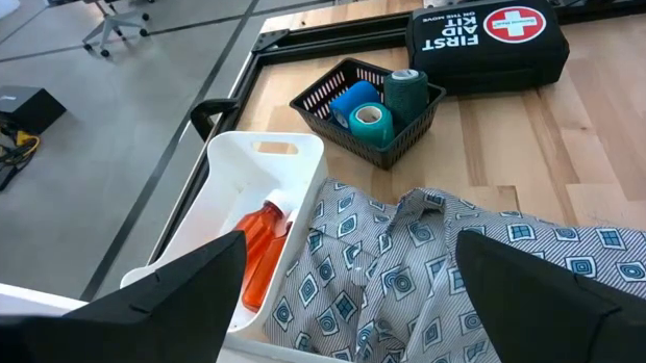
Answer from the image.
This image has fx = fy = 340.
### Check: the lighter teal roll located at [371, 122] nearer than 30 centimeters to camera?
No.

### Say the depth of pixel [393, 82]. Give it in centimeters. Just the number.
36.6

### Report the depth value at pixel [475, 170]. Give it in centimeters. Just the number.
35.9

